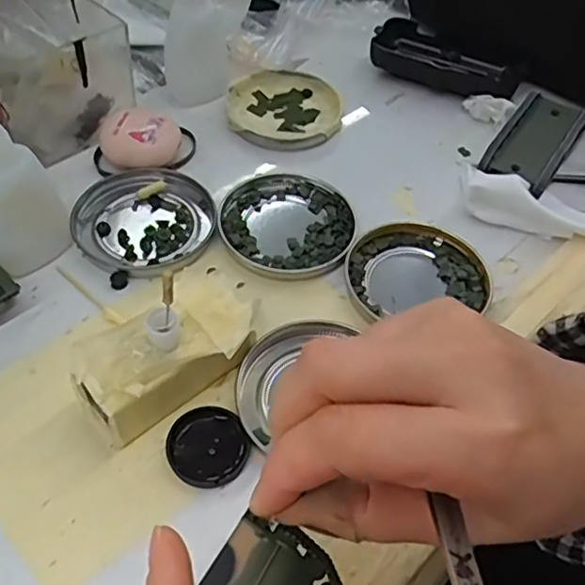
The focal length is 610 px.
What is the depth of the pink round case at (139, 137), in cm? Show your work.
Edges: (98, 137), (181, 137)
Physical size ≈ 5.2 cm
Apparent size = 181 − 98 = 83 px
Depth = focal length × physical size ÷ apparent size = 610 × 5.2 ÷ 83 = 38.2 cm
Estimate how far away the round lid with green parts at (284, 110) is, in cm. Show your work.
Edges: (226, 110), (342, 110)
Physical size ≈ 8.0 cm
Apparent size = 342 − 226 = 116 px
Depth = focal length × physical size ÷ apparent size = 610 × 8.0 ÷ 116 = 42.1 cm
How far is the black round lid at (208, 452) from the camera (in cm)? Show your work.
Edges: (165, 447), (250, 447)
Physical size ≈ 3.8 cm
Apparent size = 250 − 165 = 85 px
Depth = focal length × physical size ÷ apparent size = 610 × 3.8 ÷ 85 = 27.3 cm
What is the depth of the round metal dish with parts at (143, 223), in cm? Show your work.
Edges: (70, 223), (217, 223)
Physical size ≈ 8.5 cm
Apparent size = 217 − 70 = 147 px
Depth = focal length × physical size ÷ apparent size = 610 × 8.5 ÷ 147 = 35.3 cm
